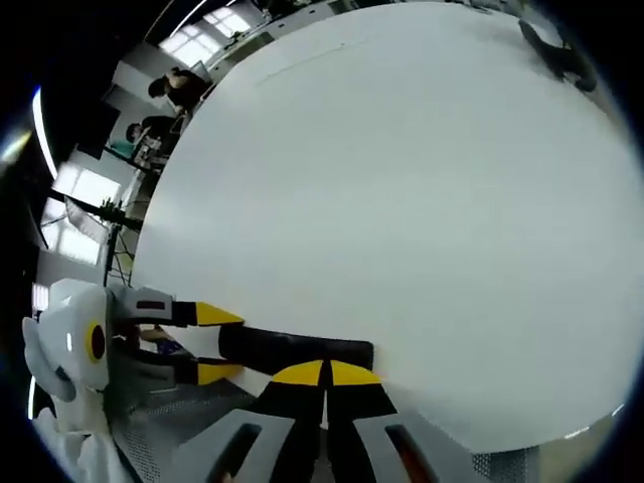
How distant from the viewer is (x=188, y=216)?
0.31m

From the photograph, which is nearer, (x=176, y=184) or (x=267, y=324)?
(x=267, y=324)

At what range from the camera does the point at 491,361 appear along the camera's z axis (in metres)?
0.09

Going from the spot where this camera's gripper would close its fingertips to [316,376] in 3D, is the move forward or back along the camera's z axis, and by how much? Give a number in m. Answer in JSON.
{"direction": "back", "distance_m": 0.043}

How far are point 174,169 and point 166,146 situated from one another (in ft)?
6.18

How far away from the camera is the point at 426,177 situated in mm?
141

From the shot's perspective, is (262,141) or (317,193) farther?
(262,141)

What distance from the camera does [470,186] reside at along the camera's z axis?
0.12m

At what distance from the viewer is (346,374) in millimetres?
87

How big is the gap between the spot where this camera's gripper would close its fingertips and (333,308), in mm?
32

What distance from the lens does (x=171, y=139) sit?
1617 mm

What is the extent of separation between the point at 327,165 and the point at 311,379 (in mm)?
178

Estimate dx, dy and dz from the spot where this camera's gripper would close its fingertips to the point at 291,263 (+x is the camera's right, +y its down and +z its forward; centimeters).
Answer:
(-3.9, -5.2, 5.2)

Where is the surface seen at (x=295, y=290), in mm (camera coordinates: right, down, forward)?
(-23, 25, 172)

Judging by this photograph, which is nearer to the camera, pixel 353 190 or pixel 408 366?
pixel 408 366

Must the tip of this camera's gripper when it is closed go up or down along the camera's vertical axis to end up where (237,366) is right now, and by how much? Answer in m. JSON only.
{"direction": "down", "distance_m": 0.047}

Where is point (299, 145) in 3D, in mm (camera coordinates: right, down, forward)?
(-27, -129, 216)

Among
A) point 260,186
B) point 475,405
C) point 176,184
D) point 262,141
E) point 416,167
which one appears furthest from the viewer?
point 176,184

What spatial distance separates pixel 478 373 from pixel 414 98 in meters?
0.25

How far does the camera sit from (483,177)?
0.12m

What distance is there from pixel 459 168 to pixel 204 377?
274mm

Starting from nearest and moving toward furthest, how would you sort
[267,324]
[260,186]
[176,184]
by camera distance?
[267,324]
[260,186]
[176,184]

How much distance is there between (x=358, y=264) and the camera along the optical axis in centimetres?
15.2

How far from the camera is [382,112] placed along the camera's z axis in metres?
0.17

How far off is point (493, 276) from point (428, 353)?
0.217ft

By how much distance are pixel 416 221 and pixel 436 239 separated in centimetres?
2.0

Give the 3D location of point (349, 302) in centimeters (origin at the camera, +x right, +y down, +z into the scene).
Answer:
(1.9, 3.1, 14.8)
